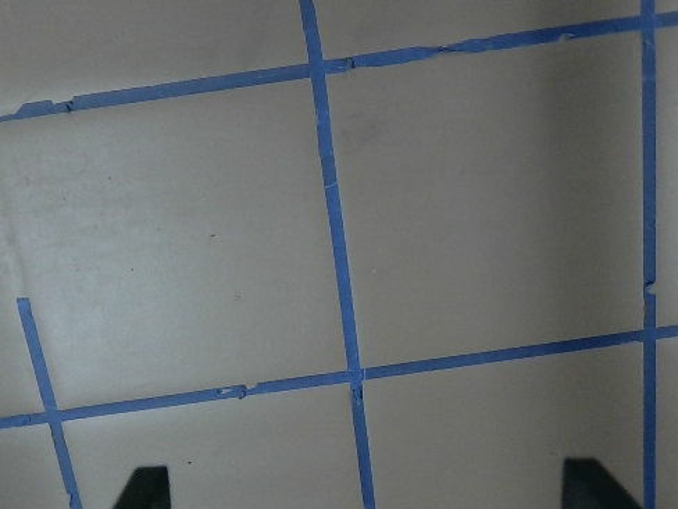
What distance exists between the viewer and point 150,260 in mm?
488

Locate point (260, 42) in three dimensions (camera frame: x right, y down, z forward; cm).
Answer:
(-5.5, -14.9, 45.1)

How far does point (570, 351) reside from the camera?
1.730ft

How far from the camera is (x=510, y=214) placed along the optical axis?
0.495m

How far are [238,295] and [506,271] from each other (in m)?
0.208

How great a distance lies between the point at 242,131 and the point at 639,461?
428 mm

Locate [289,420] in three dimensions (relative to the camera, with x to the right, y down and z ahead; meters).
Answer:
(-0.040, 0.136, 0.529)

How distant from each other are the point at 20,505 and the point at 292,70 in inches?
16.64

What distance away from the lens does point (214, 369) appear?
51.4 centimetres

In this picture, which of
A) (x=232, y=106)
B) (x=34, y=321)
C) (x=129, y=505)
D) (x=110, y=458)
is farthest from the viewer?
(x=110, y=458)

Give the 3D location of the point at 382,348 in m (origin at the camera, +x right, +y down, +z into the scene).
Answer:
(0.035, 0.075, 0.517)

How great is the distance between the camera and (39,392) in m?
0.510

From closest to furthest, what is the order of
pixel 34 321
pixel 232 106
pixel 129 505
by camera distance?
pixel 129 505
pixel 232 106
pixel 34 321

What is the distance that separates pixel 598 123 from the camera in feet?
1.577

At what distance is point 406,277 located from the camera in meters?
0.503

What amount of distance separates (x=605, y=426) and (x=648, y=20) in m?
0.320

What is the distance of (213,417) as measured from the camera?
52.5cm

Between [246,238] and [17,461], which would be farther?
[17,461]

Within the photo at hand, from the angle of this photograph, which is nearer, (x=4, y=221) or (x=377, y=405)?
(x=4, y=221)

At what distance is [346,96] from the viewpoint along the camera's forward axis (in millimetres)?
465

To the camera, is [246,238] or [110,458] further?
[110,458]

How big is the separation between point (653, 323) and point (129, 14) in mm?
461

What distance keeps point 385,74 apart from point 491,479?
1.130ft
